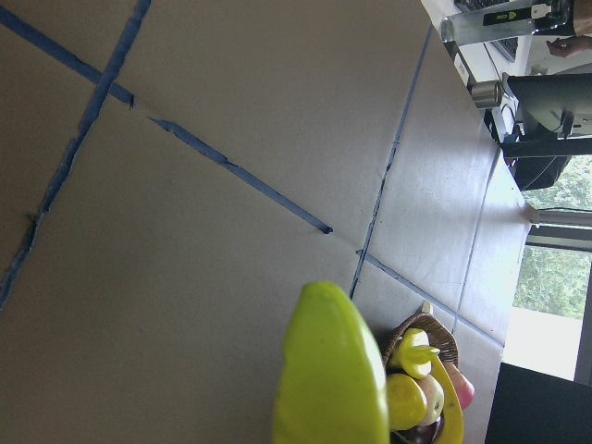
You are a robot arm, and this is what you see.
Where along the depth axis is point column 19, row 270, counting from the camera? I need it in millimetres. about 284 millimetres
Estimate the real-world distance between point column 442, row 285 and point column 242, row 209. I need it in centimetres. about 52.6 centimetres
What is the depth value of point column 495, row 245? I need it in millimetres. about 1036 millimetres
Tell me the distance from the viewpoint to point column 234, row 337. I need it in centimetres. about 43.2 centimetres
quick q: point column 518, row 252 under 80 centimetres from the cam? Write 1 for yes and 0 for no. 0
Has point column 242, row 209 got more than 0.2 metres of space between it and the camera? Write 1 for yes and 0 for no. 1
